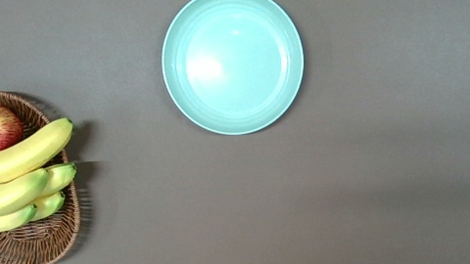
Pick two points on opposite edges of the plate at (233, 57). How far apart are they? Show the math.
Real size ≈ 19.7 cm
Opposite edges: (163, 61), (303, 61)
Apparent size = 303 − 163 = 140 px
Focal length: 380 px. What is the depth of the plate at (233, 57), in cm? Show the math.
Depth = focal length × real size / apparent size = 380 × 19.7 / 140 = 53.5 cm
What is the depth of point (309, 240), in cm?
61.6
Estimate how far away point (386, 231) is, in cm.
61.2
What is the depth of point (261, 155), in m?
0.585
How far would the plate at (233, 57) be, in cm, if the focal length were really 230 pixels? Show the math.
Depth = focal length × real size / apparent size = 230 × 19.7 / 140 = 32.4 cm
